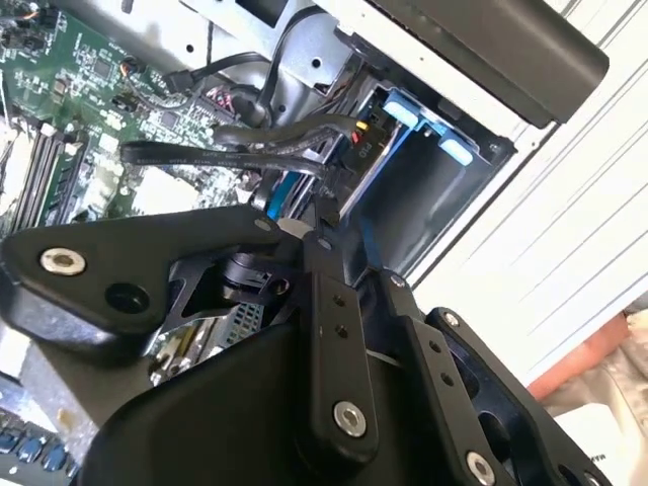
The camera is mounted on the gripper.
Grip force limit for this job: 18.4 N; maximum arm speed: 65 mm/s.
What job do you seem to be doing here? Working on a computer's insides
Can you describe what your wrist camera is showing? A black gripper reaches into an open computer with a green circuit board, black cables and a dark bay with bright blue plastic parts, while part of a person shows at the right edge.
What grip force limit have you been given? My grip force limit is 18.4 N.
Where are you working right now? I'm working inside an open computer case, next to a white ridged surface.
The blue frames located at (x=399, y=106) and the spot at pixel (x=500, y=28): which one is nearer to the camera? The spot at pixel (x=500, y=28)
